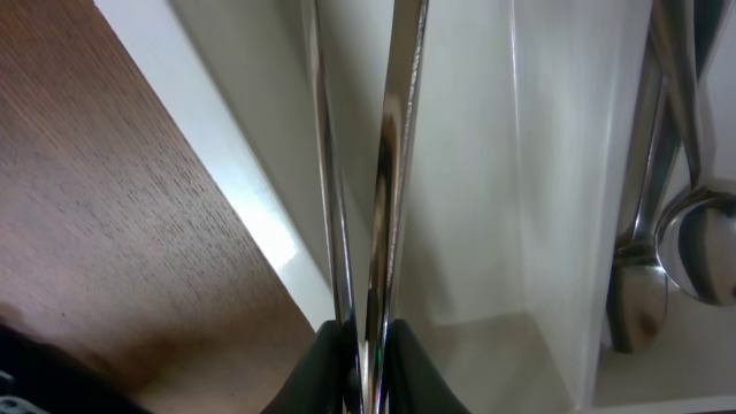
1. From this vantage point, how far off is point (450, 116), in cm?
Point (450, 116) sits about 14.7 cm away.
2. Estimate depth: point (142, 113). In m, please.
The depth is 0.153 m.
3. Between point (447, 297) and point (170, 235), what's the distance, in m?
Somewhere around 0.154 m.
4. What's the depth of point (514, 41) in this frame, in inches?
Roughly 5.1 in.
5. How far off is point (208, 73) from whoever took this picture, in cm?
I'd estimate 9.0 cm.
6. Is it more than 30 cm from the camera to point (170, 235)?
No.
